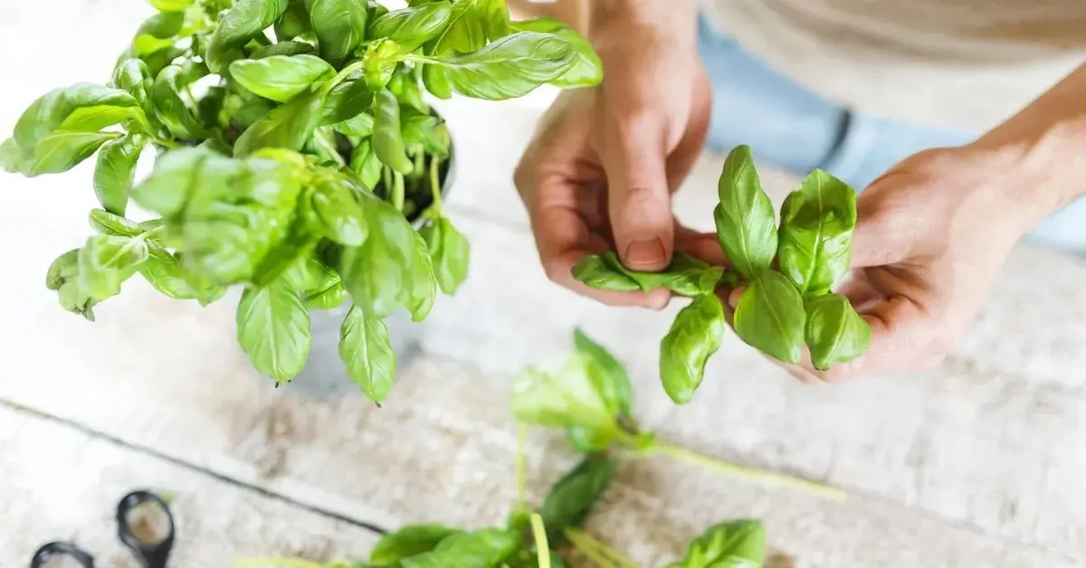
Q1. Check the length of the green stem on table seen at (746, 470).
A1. 11.7 cm

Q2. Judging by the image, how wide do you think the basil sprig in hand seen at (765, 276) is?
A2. 9.2 cm

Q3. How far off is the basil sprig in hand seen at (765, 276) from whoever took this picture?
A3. 44.1 cm

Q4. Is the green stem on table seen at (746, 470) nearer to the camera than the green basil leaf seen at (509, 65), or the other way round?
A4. the green basil leaf

